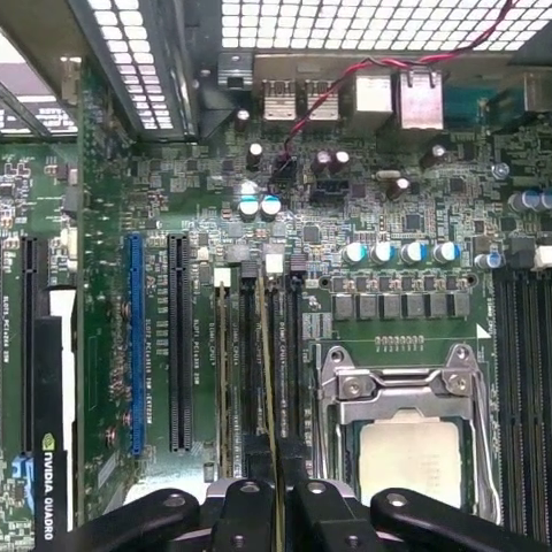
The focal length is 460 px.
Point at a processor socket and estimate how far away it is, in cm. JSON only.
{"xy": [403, 442], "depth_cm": 19.1}
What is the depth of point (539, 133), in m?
0.21
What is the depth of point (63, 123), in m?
0.18
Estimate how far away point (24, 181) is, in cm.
19.7
